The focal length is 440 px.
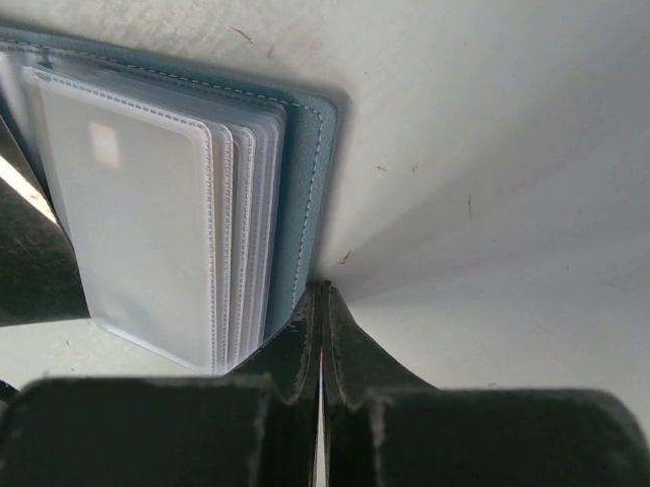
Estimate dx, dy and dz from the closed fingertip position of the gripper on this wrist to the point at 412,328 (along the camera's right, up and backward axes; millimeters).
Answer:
(32, -12, -2)

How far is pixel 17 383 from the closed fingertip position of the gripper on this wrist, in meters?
0.19

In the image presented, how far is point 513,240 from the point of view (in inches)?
4.90

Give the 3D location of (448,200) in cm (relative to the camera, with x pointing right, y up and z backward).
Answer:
(3.4, 1.2, -12.1)

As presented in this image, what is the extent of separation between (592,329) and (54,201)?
0.17 m

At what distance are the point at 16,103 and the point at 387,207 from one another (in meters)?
0.10

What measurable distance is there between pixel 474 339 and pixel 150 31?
0.441ft

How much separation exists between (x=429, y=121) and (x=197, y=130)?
0.185 feet

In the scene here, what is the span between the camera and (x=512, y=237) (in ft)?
0.41

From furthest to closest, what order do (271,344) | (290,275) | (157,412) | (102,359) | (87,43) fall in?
(102,359) > (290,275) > (87,43) > (271,344) > (157,412)

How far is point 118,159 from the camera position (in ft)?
0.37

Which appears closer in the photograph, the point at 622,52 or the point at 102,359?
the point at 622,52

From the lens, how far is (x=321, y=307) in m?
0.12

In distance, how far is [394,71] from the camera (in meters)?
0.10

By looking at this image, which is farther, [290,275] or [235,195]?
[290,275]

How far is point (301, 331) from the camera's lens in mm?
100

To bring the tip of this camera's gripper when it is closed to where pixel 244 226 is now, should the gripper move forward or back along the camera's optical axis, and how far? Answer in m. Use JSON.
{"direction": "back", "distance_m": 0.032}

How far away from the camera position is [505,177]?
0.11m

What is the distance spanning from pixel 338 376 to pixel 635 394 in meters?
0.13

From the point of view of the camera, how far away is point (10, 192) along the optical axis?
0.13 metres

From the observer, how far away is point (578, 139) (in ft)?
0.34

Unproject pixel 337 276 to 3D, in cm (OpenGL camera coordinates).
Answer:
(0.4, -1.1, -14.4)

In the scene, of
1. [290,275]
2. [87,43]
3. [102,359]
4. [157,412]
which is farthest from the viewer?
[102,359]

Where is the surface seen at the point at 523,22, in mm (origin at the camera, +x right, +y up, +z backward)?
(43, 48, -94)

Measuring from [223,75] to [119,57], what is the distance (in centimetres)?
2.9

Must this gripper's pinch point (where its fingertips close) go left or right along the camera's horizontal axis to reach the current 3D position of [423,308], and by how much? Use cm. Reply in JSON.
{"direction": "right", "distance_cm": 3.4}

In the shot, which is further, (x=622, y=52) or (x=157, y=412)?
(x=622, y=52)
